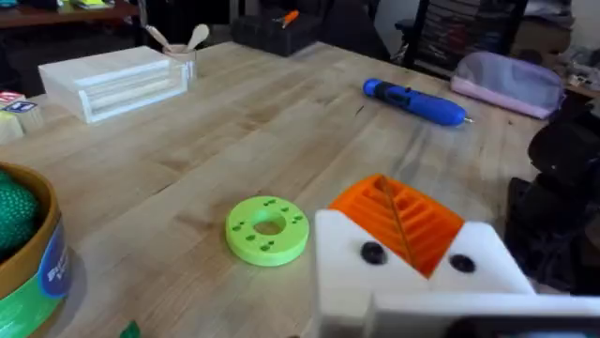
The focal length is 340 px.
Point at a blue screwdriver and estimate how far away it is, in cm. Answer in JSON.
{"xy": [434, 108], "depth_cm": 66.4}
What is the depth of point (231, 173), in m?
0.46
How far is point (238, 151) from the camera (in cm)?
50.7
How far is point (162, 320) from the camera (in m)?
0.29
